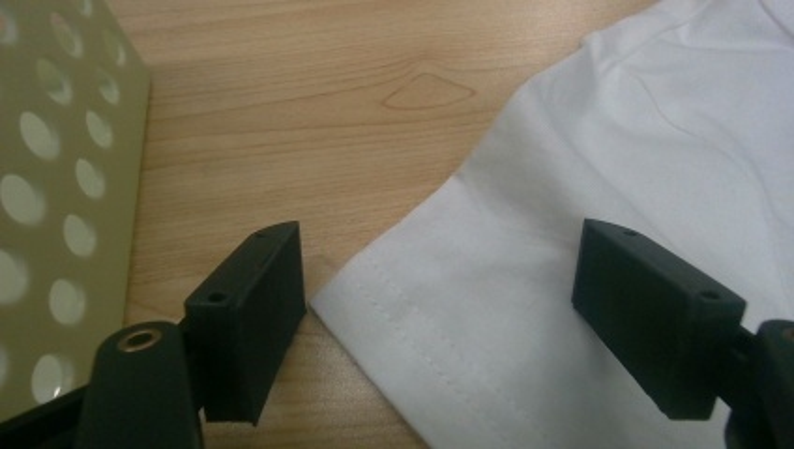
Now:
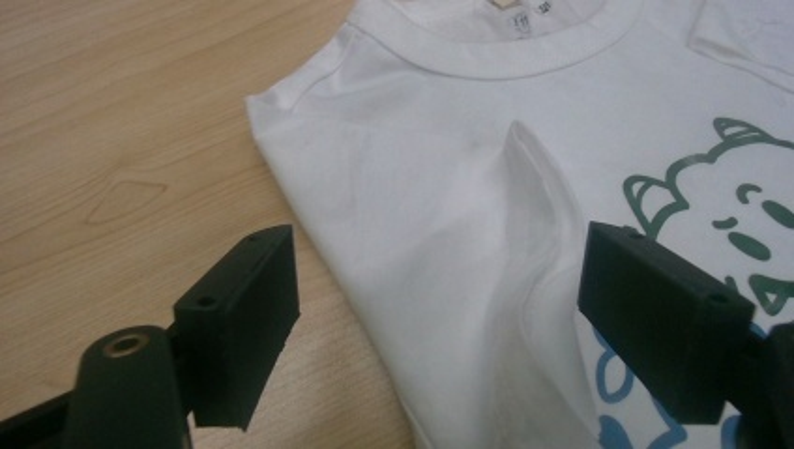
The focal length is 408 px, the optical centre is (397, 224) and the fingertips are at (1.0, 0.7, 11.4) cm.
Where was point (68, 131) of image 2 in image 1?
[373, 11]
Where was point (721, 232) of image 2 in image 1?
out of view
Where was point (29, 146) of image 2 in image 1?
[332, 15]
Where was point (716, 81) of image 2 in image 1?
out of view
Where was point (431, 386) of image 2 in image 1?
out of view
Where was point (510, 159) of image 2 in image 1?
out of view
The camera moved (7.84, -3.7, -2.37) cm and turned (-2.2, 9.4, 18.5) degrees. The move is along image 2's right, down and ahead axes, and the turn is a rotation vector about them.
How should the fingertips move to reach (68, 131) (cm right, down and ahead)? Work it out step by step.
In image 1: (373, 11)
Lens distortion: small
Without the rotation = (373, 11) rotated by (2.2, -9.4, -18.5) degrees = (231, 13)
Parallax in x = 231 - 68 = 163 px
Pixels from centre = 231 - 397 = -166 px
Depth = (focal length * move right - pixels from centre * move ahead) / parallax = (408 * 7.84 - (-166) * (-2.37)) / 163 = (3198.72 - 393.42) / 163 = 2805.3 / 163 = 17.2 cm
Right of the camera ≈ -14.1 cm
Down from the camera ≈ -4.0 cm
From the fingertips = (right, down, depth) - fingertips = (-14.1, -4.0, 17.2) - (1.0, 0.7, 11.4) = (-15.1, -4.7, 5.8) cm
Between the fingers? no
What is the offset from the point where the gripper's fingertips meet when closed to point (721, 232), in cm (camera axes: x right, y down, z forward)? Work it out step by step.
In image 1: out of view, so can't triangulate
Depth ≈ 15.1 cm
Right of the camera = (x - centre x) * depth / focal length = (721 - 397) * 15.1 / 408 = 12.0 cm
Down from the camera = (y - centre y) * depth / focal length = (232 - 224) * 15.1 / 408 = 0.3 cm
From the fingertips = (right, down, depth) - fingertips = (12.0, 0.3, 15.1) - (1.0, 0.7, 11.4) = (11.0, -0.4, 3.7) cm
Between the fingers? no
